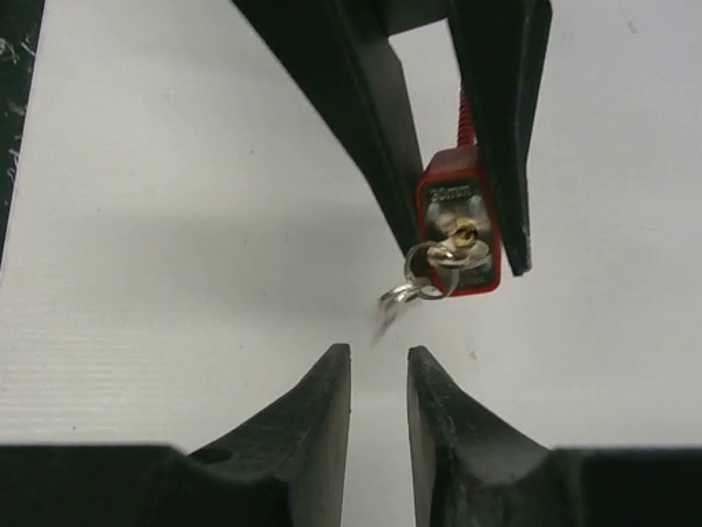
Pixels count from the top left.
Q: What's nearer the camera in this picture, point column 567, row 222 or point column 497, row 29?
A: Point column 497, row 29
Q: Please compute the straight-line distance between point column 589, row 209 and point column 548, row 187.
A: 3.7 centimetres
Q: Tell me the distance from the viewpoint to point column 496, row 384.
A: 30.3 centimetres
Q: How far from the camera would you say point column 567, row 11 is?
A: 50.4 centimetres
